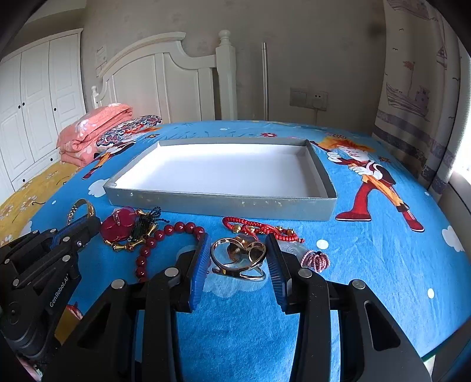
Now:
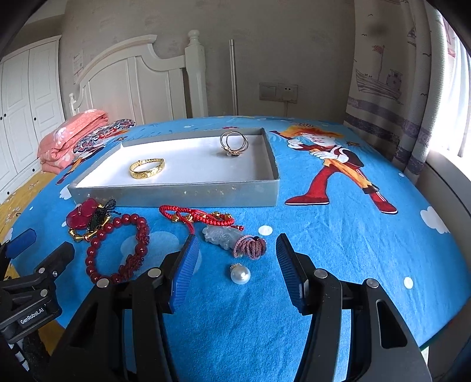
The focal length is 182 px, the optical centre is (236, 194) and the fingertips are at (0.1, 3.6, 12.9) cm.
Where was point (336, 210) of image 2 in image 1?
[377, 227]
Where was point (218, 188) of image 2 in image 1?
[277, 202]
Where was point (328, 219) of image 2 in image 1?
[372, 235]
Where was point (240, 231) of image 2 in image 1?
[302, 245]
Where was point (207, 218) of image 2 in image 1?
[271, 232]
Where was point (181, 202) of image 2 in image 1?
[237, 212]
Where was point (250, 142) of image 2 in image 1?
[293, 152]
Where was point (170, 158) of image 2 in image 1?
[213, 162]
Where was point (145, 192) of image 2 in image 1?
[200, 200]
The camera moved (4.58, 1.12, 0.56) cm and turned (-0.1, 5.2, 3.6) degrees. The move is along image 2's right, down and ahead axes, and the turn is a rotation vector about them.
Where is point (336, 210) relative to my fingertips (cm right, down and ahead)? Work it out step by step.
Match in image 1: (377, 227)
Lens distortion: too large to triangulate
Estimated depth ≈ 17.3 cm
Right of the camera ≈ 10.7 cm
Down from the camera ≈ 1.7 cm
From the fingertips = (right, down, depth) - fingertips = (10.7, 1.7, 17.3) - (0.1, 3.6, 12.9) = (10.6, -1.9, 4.4) cm
Between the fingers? no
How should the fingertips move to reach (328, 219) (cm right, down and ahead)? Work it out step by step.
Match in image 1: (372, 235)
Lens distortion: too large to triangulate
Estimated depth ≈ 16.4 cm
Right of the camera ≈ 9.2 cm
Down from the camera ≈ 2.6 cm
From the fingertips = (right, down, depth) - fingertips = (9.2, 2.6, 16.4) - (0.1, 3.6, 12.9) = (9.1, -1.0, 3.5) cm
Between the fingers? no
